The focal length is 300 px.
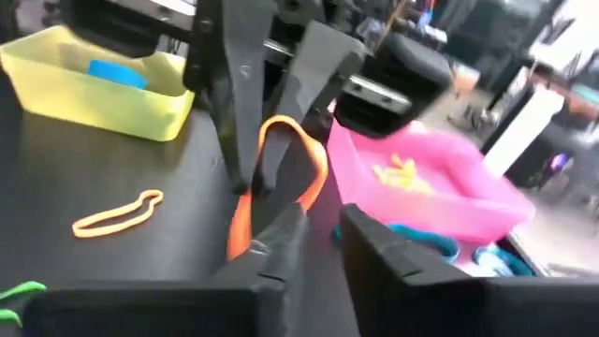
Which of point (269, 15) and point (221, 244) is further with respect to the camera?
point (221, 244)

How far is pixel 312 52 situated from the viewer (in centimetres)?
12.8

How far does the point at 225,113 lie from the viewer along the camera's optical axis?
0.116m

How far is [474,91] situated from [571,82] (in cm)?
94.4

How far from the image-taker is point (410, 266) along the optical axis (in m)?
0.063

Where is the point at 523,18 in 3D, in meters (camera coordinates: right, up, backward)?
(2.606, 1.713, -3.466)

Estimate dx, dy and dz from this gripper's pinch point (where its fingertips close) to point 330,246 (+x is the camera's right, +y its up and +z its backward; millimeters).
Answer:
(25, -67, -217)

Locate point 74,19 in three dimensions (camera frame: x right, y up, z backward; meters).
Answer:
(-0.100, 0.066, -0.134)

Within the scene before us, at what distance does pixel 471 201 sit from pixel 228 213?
283 mm

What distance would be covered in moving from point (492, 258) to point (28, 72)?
0.579m

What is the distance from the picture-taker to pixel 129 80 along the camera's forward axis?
1.109ft

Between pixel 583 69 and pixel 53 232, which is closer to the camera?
pixel 53 232

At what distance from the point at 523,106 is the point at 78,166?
1777mm

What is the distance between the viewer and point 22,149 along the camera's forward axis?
29.7 centimetres

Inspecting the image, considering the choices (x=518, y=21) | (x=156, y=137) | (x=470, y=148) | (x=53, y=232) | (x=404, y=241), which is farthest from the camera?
(x=518, y=21)

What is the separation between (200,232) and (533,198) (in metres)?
3.307

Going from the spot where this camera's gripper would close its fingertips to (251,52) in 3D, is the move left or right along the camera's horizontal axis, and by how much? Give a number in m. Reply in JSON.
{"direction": "left", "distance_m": 0.028}

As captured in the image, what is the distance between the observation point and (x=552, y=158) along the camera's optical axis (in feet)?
8.698

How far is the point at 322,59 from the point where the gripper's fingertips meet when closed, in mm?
67

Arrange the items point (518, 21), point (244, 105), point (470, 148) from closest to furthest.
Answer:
point (244, 105) → point (470, 148) → point (518, 21)

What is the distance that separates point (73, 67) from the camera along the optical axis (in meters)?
0.408

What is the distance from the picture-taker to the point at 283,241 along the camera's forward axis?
7.3 centimetres

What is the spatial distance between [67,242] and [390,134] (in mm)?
257

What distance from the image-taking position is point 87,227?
254mm

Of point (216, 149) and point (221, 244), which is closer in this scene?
point (221, 244)

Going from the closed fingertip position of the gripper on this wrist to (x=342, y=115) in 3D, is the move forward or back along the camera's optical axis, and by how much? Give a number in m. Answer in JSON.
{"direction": "forward", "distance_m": 0.079}

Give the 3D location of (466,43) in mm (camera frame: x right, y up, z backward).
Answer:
(2109, 1541, -3764)
